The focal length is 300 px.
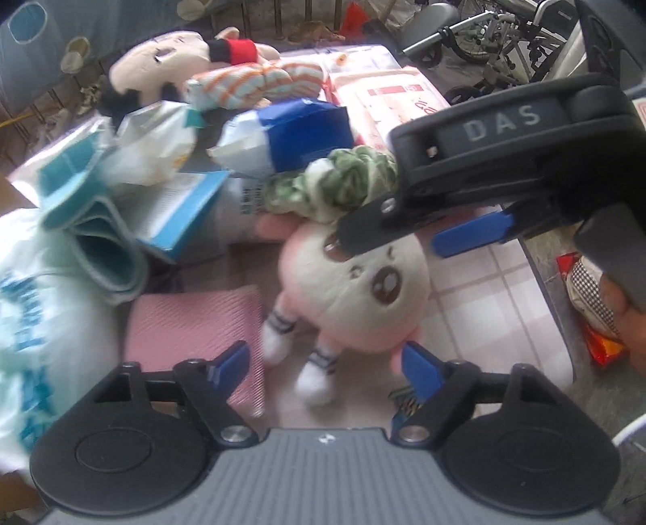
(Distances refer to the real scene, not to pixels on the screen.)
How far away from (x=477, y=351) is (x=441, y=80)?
1.289 meters

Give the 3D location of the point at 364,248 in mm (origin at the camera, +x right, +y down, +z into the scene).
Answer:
(19, -13, 142)

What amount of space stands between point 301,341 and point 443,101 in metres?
0.272

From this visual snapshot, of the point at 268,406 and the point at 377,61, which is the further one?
the point at 377,61

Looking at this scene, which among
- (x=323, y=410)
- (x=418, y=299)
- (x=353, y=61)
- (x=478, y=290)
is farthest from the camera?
(x=353, y=61)

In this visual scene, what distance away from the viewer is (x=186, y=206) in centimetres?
19.7

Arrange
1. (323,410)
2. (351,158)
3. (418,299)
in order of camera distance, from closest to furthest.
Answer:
(351,158), (418,299), (323,410)

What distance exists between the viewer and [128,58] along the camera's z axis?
21.0cm

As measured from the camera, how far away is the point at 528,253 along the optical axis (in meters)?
0.261

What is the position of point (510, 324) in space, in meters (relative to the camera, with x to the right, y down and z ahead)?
(0.166, 0.043, 0.233)

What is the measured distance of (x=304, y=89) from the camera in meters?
0.253

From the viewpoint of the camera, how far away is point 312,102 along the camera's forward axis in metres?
0.175

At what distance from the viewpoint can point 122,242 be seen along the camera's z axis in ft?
0.654

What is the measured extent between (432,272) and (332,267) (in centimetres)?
12.3

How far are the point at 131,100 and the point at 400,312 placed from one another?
302 mm

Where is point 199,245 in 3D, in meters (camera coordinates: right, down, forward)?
(-0.114, -0.028, 0.257)

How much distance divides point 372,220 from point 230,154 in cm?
10.9

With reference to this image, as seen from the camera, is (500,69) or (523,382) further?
(500,69)

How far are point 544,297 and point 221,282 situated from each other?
30.5 centimetres

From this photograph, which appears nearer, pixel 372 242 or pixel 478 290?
pixel 372 242

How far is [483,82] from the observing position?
2.520 ft

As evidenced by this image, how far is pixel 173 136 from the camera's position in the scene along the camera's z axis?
20.9cm

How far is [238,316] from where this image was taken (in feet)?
0.653
